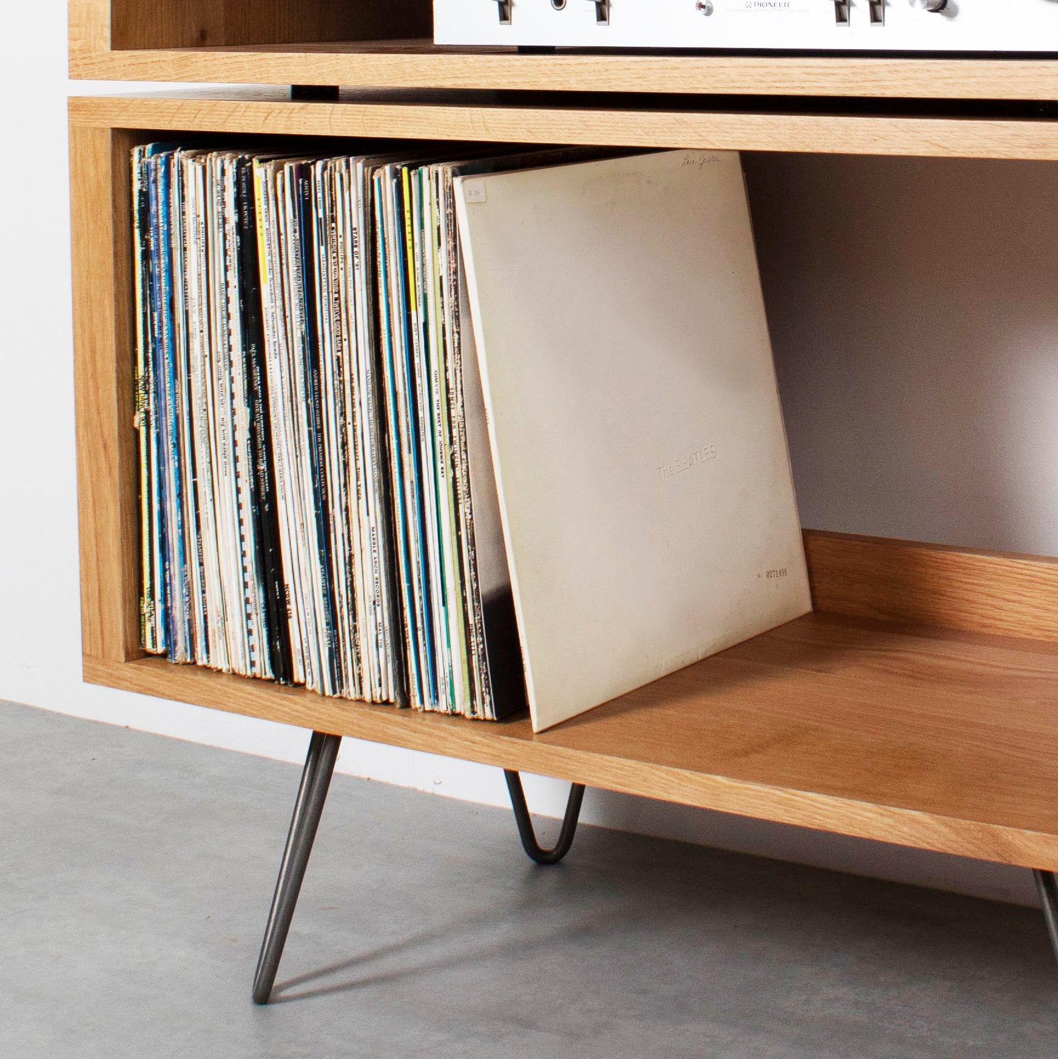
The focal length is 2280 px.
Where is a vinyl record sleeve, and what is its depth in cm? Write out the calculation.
Pixel: (629, 419)
Opposite edges: (608, 160), (654, 676)
Apparent size = sqrt((654 - 608)^2 + (676 - 160)^2) = 518 px
Physical size: about 29.9 cm
Distance from the camera = focal length * physical size / apparent size = 2280 * 29.9 / 518 = 131.6 cm
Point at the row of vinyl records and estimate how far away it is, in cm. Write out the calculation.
Pixel: (401, 440)
Opposite edges: (137, 307), (804, 593)
Apparent size = sqrt((804 - 137)^2 + (593 - 307)^2) = 726 px
Physical size: about 41.5 cm
Distance from the camera = focal length * physical size / apparent size = 2280 * 41.5 / 726 = 130.3 cm
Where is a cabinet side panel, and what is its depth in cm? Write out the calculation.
Pixel: (104, 395)
Opposite edges: (95, 132), (112, 658)
Apparent size = sqrt((112 - 95)^2 + (658 - 132)^2) = 526 px
Physical size: about 31.3 cm
Distance from the camera = focal length * physical size / apparent size = 2280 * 31.3 / 526 = 135.7 cm
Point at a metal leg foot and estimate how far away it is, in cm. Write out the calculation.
Pixel: (295, 857)
Opposite edges: (258, 1003), (327, 736)
Apparent size = sqrt((327 - 258)^2 + (1003 - 736)^2) = 276 px
Physical size: about 18.3 cm
Distance from the camera = focal length * physical size / apparent size = 2280 * 18.3 / 276 = 151.2 cm
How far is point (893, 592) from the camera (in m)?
1.484
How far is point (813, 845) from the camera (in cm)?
178.4
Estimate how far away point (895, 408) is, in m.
1.603
